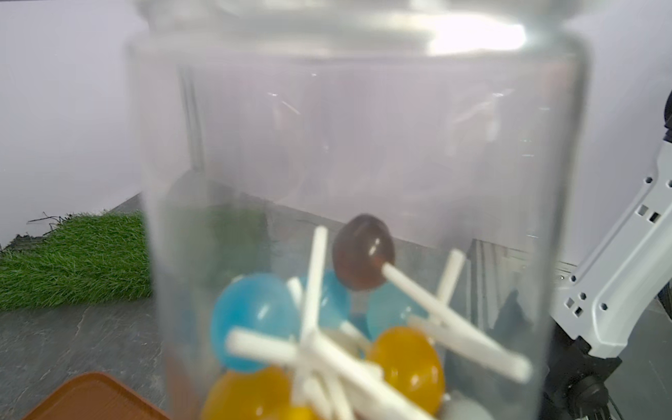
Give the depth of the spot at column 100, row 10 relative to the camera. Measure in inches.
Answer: 23.4 in.
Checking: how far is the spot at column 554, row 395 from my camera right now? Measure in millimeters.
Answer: I'd say 341 mm.
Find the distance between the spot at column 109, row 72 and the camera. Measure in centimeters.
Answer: It's roughly 64.2 cm from the lens.
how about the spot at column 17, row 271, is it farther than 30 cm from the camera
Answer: yep
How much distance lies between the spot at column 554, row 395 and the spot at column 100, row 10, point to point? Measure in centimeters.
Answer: Straight line: 84.3 cm.
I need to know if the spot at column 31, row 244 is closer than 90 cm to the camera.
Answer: yep
